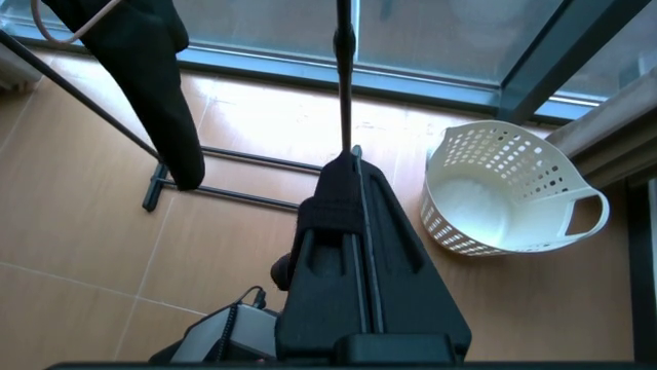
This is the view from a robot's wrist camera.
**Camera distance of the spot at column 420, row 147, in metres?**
Roughly 1.283 m.

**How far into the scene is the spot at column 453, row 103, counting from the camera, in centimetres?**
Roughly 128.5 cm.

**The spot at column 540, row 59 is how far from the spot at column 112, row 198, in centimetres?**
Roughly 157.1 cm.

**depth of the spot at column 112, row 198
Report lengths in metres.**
Roughly 1.290 m.

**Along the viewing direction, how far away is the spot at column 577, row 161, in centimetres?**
Roughly 108.1 cm.

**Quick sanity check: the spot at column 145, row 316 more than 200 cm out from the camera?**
Nope.

